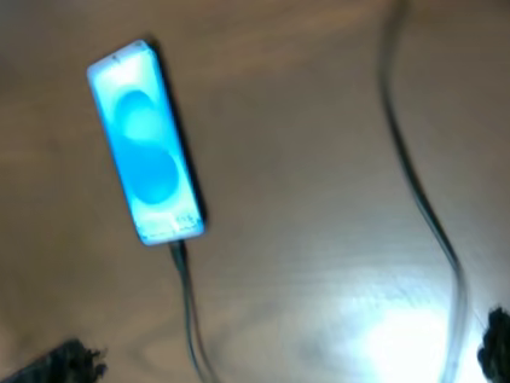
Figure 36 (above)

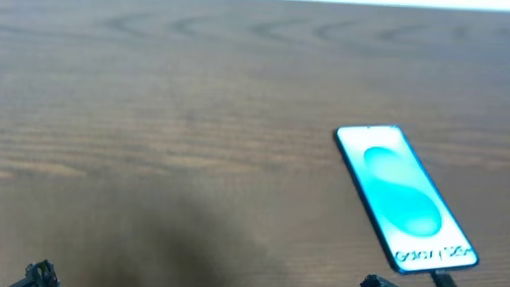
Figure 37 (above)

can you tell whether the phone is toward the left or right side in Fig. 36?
left
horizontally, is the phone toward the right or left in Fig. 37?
right
